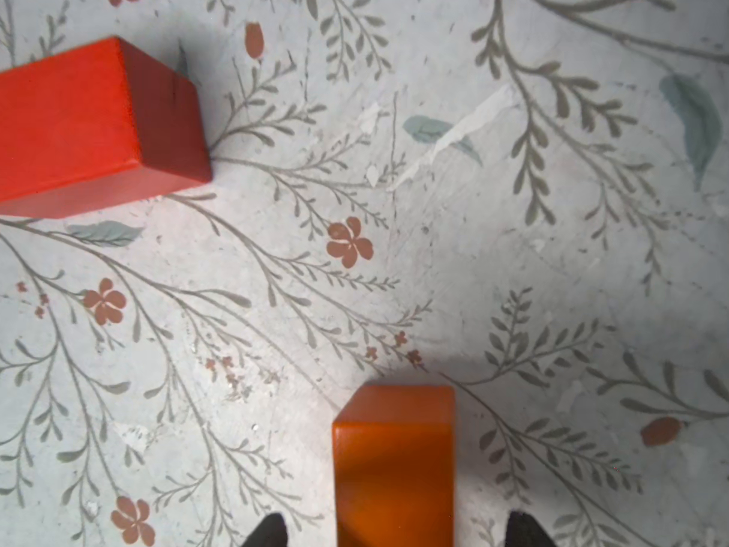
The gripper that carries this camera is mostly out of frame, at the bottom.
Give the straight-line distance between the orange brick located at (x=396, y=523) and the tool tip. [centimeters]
0.4
